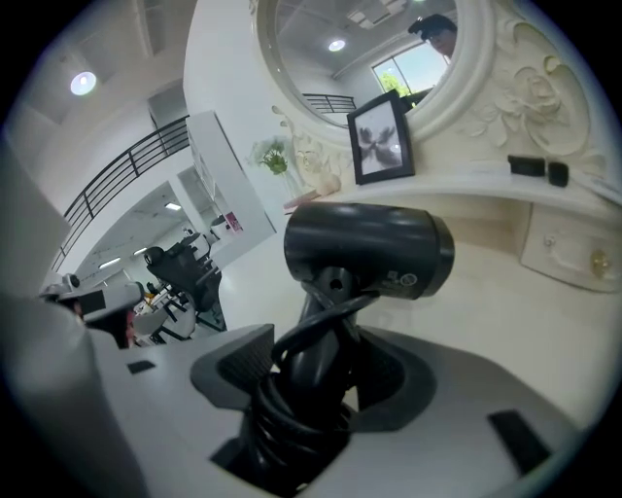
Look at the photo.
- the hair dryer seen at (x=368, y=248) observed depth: 9.7 centimeters
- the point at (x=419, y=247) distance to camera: 8.6 centimeters
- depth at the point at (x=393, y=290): 10.2 centimeters
